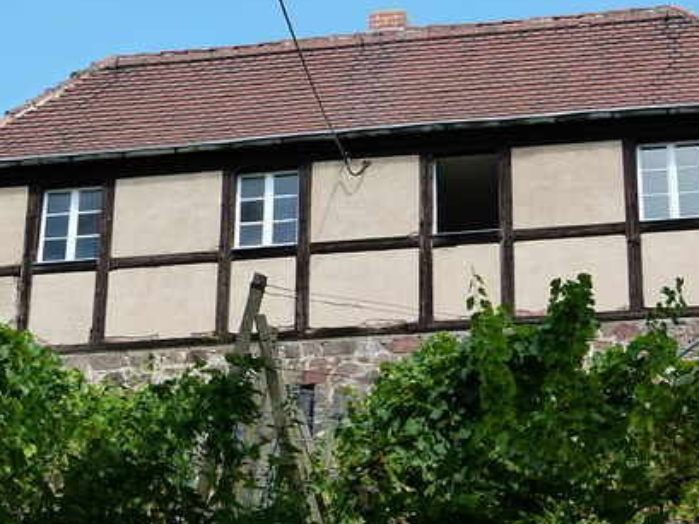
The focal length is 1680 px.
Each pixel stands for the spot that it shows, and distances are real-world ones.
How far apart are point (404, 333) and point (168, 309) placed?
86.2 inches

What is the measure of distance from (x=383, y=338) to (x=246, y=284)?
1.37 meters

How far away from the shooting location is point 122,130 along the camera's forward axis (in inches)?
659

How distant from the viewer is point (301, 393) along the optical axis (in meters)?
14.9

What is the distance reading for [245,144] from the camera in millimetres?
15712

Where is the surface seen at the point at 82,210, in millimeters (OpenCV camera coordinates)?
(-2544, -489, 16120)

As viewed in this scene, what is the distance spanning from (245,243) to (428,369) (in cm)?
495

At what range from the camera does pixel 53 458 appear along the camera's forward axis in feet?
31.0

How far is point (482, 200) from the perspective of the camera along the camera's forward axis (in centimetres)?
1697

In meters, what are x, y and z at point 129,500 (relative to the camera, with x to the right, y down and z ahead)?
(-0.85, 0.92, 6.47)

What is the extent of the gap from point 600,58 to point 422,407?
7.06 metres

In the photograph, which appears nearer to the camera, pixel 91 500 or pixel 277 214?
pixel 91 500

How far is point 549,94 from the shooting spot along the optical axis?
52.0ft

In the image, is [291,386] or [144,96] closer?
[291,386]

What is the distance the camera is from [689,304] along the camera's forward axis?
14298 millimetres

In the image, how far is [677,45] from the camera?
1636 centimetres

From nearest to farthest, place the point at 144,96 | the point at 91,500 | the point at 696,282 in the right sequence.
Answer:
the point at 91,500
the point at 696,282
the point at 144,96

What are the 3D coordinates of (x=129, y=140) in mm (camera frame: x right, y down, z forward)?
(-2151, -1185, 16469)

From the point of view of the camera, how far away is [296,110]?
16605 millimetres

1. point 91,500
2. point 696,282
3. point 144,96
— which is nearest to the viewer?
point 91,500

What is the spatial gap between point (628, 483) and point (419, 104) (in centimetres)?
1038

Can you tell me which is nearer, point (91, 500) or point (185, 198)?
point (91, 500)

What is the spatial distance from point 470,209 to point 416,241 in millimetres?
2096
